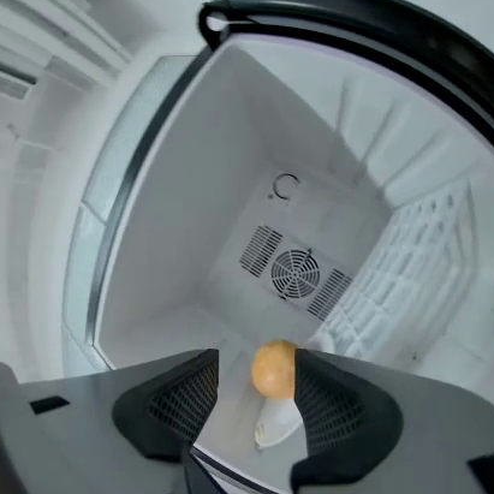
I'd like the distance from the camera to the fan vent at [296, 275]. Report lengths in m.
Depth: 0.300 meters.

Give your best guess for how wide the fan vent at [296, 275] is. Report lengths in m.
0.082 meters or so.

